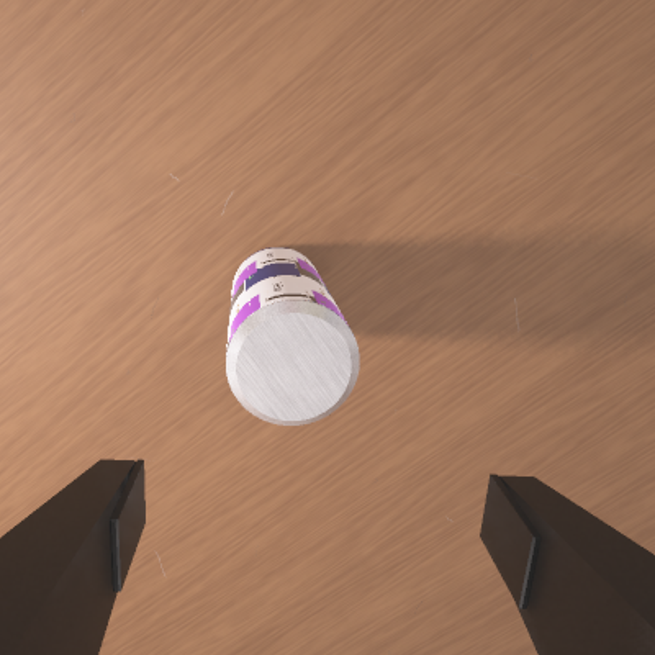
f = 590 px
Along the gripper's forward direction, how far do the fingertips have left to the can? (Unit: cm) Digits only. Answer: 11.8
Identify whether the end effector should move up or down in the wrist image to point at the point at (439,565). Answer: down
How far is the point at (439,565) from me, looking through this camera? (Unit: cm) Digits only. Answer: 42.5
To center the gripper on the point at (439,565), go left or right? Answer: right
Sideways adjustment for the can? (Unit: cm) Digits only. Positive means right. Answer: -0.3
